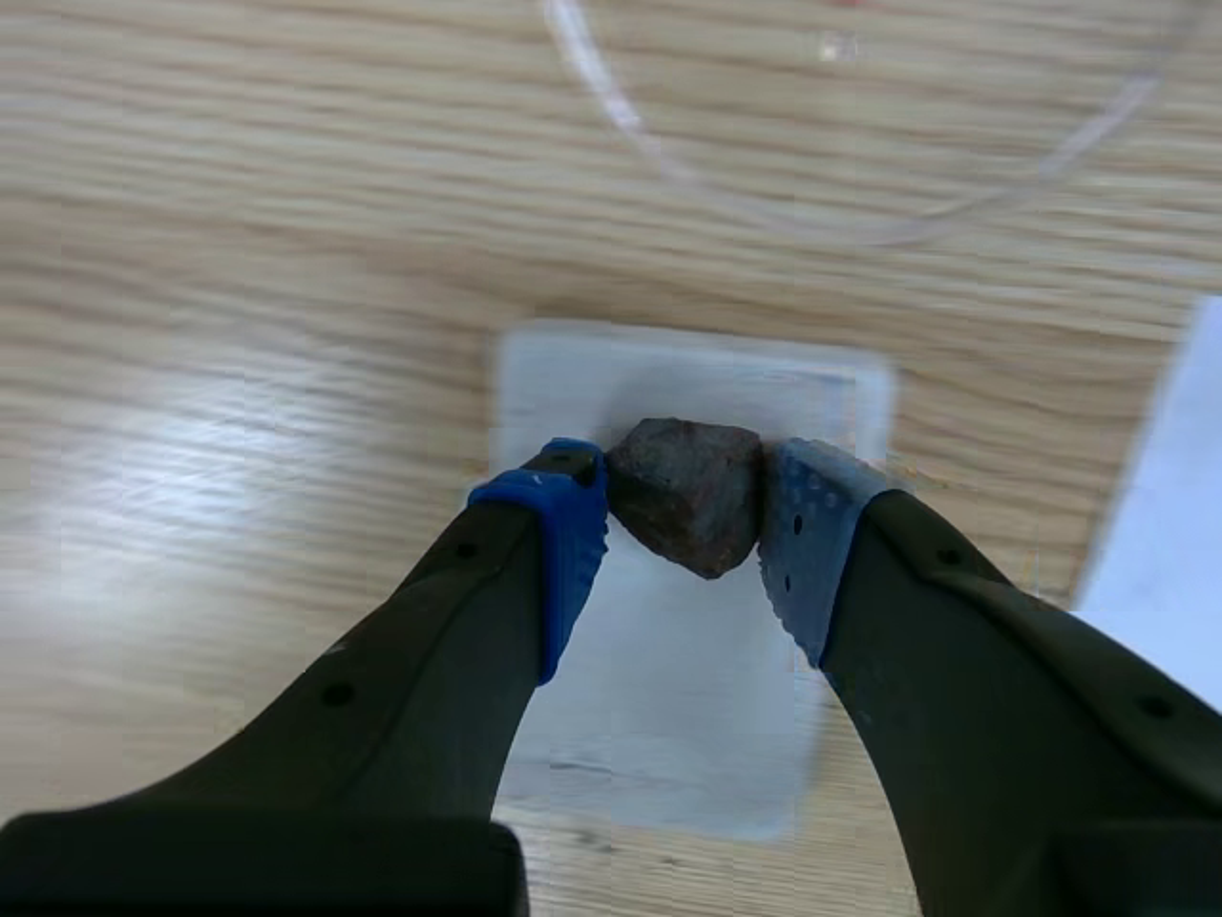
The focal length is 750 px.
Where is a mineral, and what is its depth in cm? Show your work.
Pixel: (692, 491)
Edges: (608, 491), (760, 505)
Size in the image = sqrt((760 - 608)^2 + (505 - 491)^2) = 153 px
Real size: about 2.8 cm
Depth = focal length * real size / size in the image = 750 * 2.8 / 153 = 13.7 cm
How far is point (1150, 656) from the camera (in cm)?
14.1
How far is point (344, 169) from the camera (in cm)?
12.2
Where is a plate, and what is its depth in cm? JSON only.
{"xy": [671, 736], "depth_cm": 14.6}
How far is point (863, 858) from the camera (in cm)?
17.2
